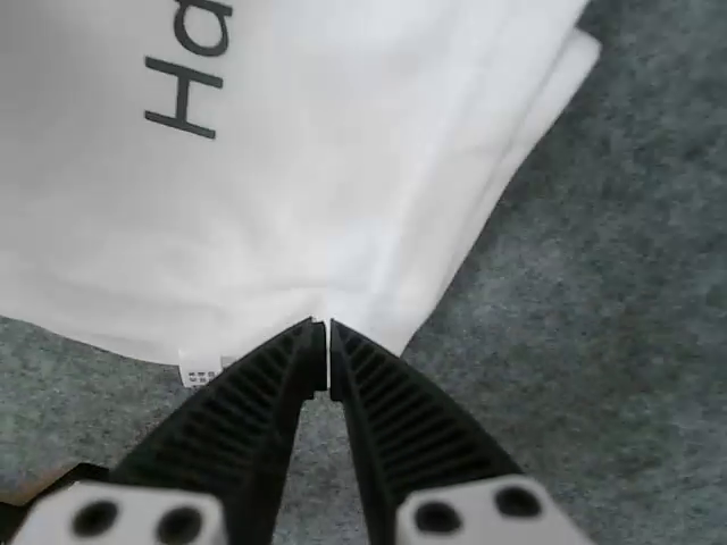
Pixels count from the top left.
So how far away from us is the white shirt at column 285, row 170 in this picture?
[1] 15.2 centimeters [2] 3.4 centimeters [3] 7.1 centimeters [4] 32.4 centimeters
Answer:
[1]
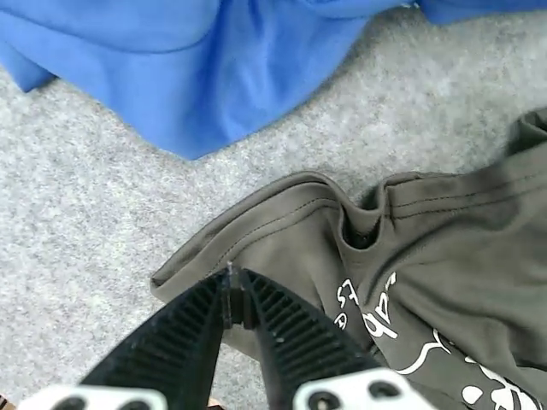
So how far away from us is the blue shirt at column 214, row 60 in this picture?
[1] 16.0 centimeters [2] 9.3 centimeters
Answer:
[1]
